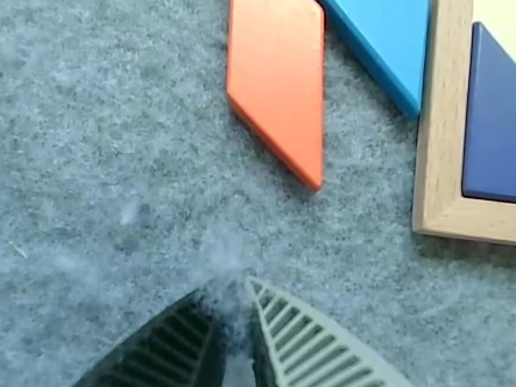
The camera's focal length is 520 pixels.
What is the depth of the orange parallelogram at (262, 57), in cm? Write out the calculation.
True size ≈ 2.5 cm
Edges: (226, 57), (324, 57)
Apparent size = 324 - 226 = 98 px
Distance = focal length * true size / apparent size = 520 * 2.5 / 98 = 13.3 cm
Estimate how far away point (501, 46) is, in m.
0.140
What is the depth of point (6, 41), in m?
0.143
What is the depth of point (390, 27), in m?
0.139
